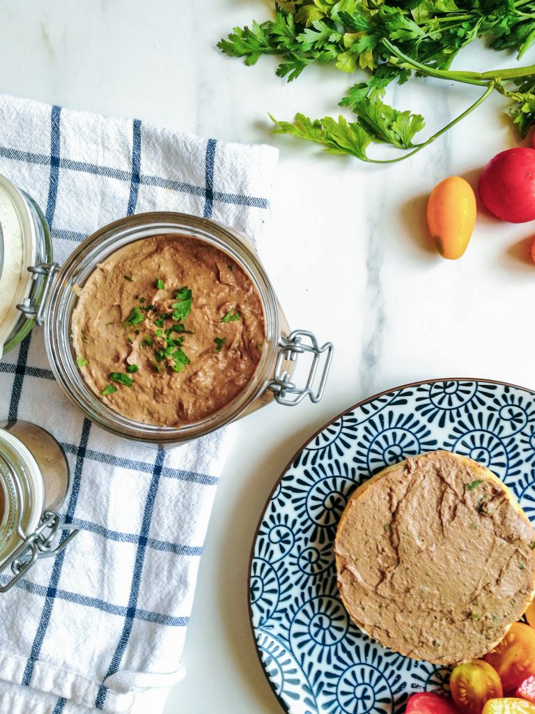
[INFO] the glass jar near (263, 374) est. width: 103 millimetres
[INFO] the orange cherry tomato near (451, 215) maximum length: 39 millimetres
[INFO] the brown pâté spread near (168, 330) distance from lens: 452 millimetres
[INFO] range to the metal wire clasp near (292, 355): 459 millimetres
